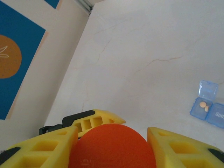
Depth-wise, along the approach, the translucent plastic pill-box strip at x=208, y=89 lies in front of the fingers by 17.3 centimeters.
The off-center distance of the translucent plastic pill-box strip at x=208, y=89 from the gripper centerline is 19.3 centimeters to the right.
